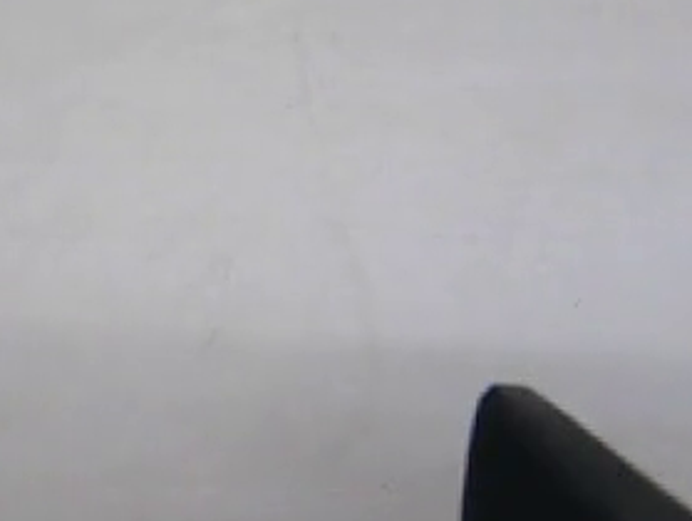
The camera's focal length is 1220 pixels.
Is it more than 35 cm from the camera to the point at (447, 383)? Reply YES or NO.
NO

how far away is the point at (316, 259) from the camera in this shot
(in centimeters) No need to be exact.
I'd say 29 cm.

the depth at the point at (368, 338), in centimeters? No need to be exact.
Close to 28 cm.

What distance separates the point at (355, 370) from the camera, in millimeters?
The depth is 284 mm.

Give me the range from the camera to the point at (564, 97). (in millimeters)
Its depth is about 283 mm.

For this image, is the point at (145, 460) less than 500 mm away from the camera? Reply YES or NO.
YES

